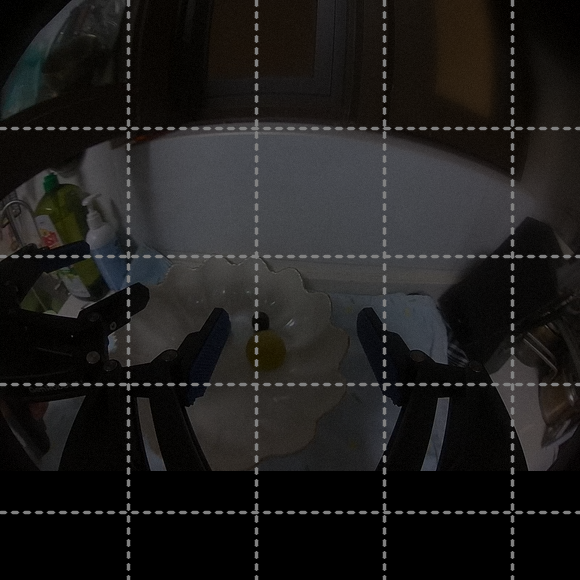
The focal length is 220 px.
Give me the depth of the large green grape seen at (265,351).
The distance from the camera to the large green grape seen at (265,351) is 0.233 meters.

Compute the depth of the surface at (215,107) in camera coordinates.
Judging by eye, the surface at (215,107) is 0.335 meters from the camera.

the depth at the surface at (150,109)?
The camera is separated from the surface at (150,109) by 0.214 meters.

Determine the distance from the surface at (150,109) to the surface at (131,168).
distance from the surface at (150,109) to the surface at (131,168) is roughly 0.096 meters

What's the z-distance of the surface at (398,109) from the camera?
The surface at (398,109) sits 0.255 meters from the camera.

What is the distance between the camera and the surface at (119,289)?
The camera is separated from the surface at (119,289) by 0.319 meters.

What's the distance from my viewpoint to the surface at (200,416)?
The surface at (200,416) has a depth from the camera of 0.184 meters.

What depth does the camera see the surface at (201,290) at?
Looking through the camera, the surface at (201,290) is about 0.316 meters away.

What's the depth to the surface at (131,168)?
The camera sees the surface at (131,168) at a depth of 0.260 meters.

